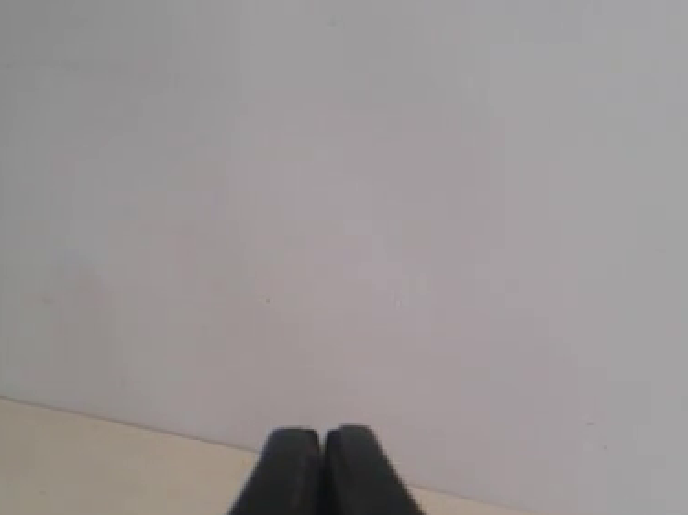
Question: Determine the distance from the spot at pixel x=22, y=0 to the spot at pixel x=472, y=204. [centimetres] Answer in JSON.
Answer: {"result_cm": 43.3}

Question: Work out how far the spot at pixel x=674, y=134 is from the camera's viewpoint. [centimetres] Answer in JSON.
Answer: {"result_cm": 66.9}

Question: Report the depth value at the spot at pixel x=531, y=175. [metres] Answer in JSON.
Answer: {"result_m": 0.712}

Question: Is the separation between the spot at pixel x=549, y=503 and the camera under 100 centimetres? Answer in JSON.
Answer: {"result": true}

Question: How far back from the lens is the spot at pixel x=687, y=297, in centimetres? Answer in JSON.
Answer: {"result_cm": 71.0}

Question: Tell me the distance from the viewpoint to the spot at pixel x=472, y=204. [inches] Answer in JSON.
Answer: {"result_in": 28.9}

